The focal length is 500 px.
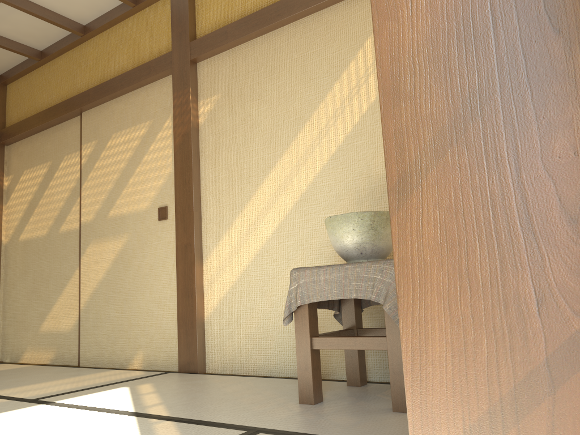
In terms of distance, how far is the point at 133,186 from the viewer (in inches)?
159

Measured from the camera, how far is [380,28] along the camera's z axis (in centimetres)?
49

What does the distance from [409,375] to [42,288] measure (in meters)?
4.93

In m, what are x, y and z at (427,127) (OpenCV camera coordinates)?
(0.12, -0.08, 0.45)

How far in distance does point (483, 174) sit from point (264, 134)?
9.67ft

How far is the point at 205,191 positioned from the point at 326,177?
996 millimetres

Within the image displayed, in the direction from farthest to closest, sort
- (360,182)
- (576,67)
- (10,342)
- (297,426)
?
(10,342)
(360,182)
(297,426)
(576,67)

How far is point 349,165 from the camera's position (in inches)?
115

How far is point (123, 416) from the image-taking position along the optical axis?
7.08 ft

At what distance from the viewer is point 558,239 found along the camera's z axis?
38 cm

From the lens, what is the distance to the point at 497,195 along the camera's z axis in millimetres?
413

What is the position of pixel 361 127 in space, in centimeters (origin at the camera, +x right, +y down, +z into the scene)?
(41, -52, 290)

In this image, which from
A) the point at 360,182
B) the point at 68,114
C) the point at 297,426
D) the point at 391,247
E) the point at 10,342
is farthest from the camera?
the point at 10,342

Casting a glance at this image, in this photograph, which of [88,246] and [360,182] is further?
[88,246]

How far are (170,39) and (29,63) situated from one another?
2009 mm

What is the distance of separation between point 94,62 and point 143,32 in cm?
66

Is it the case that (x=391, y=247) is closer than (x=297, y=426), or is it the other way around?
(x=297, y=426)

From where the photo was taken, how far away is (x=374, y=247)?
88.0 inches

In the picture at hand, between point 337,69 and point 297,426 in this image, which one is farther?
point 337,69

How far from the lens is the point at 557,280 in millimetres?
383

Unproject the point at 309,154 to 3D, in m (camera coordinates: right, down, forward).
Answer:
(0.12, -0.39, 3.08)

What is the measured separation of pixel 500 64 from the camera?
0.42 metres

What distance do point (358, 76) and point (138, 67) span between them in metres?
1.99
